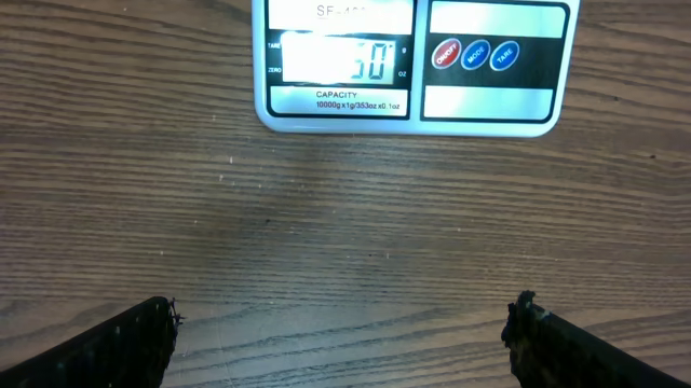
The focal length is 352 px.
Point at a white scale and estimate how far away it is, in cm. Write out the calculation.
Pixel: (492, 102)
Edge pixels: (254, 67), (567, 67)
Span in pixels = 567 - 254 = 313 px
Physical span: about 15.1 cm
Depth = focal length * physical span / span in pixels = 352 * 15.1 / 313 = 17.0 cm
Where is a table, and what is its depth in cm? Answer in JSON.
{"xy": [323, 216], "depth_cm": 18.9}
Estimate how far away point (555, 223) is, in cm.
20.1
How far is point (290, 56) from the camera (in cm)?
16.0
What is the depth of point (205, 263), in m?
0.19
